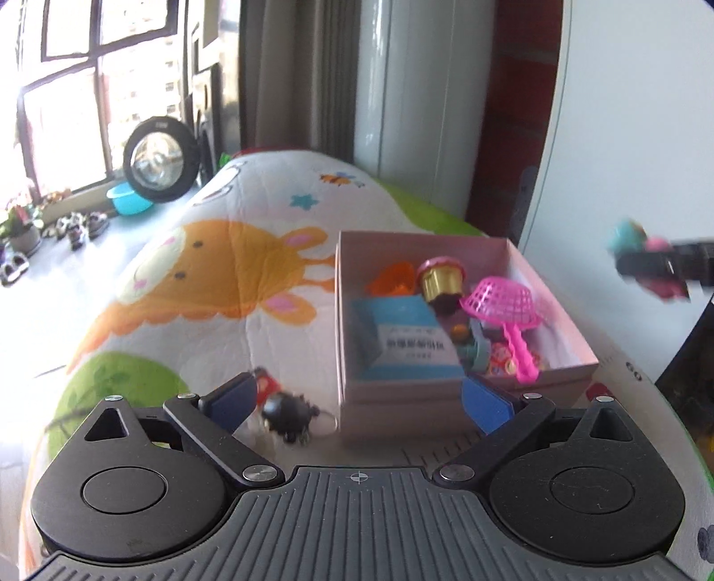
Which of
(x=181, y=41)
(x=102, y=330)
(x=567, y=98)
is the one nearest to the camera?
(x=102, y=330)

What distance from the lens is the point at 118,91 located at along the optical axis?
5.133ft

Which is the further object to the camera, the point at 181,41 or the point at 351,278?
the point at 181,41

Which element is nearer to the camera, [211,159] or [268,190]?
[268,190]

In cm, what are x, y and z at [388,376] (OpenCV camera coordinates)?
(2.0, 5.6, 22.6)

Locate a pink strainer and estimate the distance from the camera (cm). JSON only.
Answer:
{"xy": [507, 304], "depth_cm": 27.1}

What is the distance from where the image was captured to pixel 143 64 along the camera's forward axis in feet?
5.035

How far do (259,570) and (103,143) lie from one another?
8.913 feet

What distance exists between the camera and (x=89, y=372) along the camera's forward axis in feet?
0.781

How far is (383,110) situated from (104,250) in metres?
1.681

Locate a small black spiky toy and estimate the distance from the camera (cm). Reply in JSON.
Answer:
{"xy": [290, 416], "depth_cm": 21.6}

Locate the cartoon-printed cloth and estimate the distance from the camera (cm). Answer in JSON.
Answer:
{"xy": [214, 277], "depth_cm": 36.4}

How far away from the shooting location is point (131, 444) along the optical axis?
6.1cm

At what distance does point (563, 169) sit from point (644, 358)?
0.419 m

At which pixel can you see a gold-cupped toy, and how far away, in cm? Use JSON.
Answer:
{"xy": [442, 279], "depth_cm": 32.8}

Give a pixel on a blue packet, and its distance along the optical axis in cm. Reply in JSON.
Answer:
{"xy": [402, 344], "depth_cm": 24.8}

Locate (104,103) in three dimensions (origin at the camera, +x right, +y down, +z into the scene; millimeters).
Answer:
(-1812, -1361, 1549)

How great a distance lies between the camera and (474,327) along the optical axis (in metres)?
0.299

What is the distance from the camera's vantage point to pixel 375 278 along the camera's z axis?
36.4 centimetres

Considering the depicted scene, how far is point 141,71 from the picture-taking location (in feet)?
5.130

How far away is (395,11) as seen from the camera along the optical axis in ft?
1.757

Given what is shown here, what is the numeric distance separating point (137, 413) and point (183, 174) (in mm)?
1803

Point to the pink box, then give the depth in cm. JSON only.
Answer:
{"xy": [559, 329], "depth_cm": 25.9}
